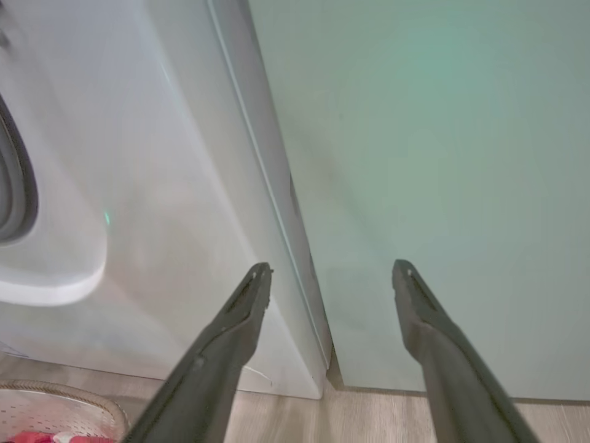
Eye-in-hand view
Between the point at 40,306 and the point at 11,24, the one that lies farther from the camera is the point at 40,306.
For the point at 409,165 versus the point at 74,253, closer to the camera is the point at 409,165.
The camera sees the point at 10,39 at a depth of 157 millimeters.
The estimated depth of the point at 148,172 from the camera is 173 millimeters.
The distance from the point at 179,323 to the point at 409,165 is 269 millimeters.
